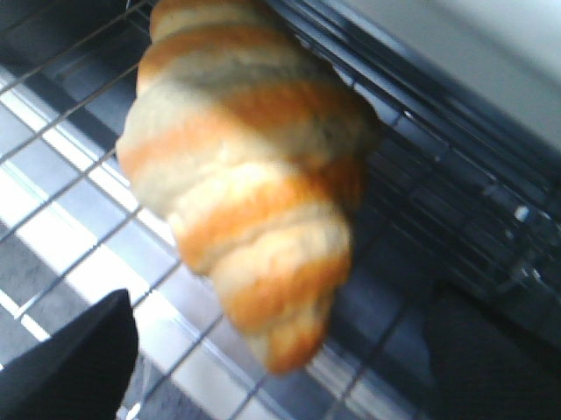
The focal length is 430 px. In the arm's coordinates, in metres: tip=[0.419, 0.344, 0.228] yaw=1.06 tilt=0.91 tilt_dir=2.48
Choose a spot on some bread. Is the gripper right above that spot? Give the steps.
Bread: at (246, 192)
Where the gripper would land: (277, 331)
Gap right in the image: about -0.012 m
Gap up in the image: about 0.034 m
Image right, in the arm's axes = (cos(yaw), sin(yaw)) = (cos(1.06), sin(1.06)) = (0.489, 0.872)
Image up, in the arm's axes = (-sin(yaw), cos(yaw)) = (-0.872, 0.489)
Move = gap right * image right + gap up * image up = -0.012 * (0.489, 0.872) + 0.034 * (-0.872, 0.489) = (-0.036, 0.006) m
Goal = tip + move = (0.419, 0.344) + (-0.036, 0.006) = (0.383, 0.350) m
Distance to move = sqrt((-0.036)^2 + 0.006^2) = 0.036 m
Lined up (within 0.02 m)? 0.036 >= 0.02, so no
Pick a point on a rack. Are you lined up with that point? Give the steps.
Rack: at (78, 218)
Where the gripper would land: (277, 331)
Gap right in the image: about -0.077 m
Gap up in the image: about 0.058 m
Image right, in the arm's axes = (cos(yaw), sin(yaw)) = (cos(1.06), sin(1.06)) = (0.489, 0.872)
Image up, in the arm's axes = (-sin(yaw), cos(yaw)) = (-0.872, 0.489)
Move = gap right * image right + gap up * image up = -0.077 * (0.489, 0.872) + 0.058 * (-0.872, 0.489) = (-0.088, -0.039) m
Goal = tip + move = (0.419, 0.344) + (-0.088, -0.039) = (0.331, 0.305) m
Distance to move = sqrt((-0.088)^2 + (-0.039)^2) = 0.096 m
Lined up (within 0.02 m)? 0.096 >= 0.02, so no
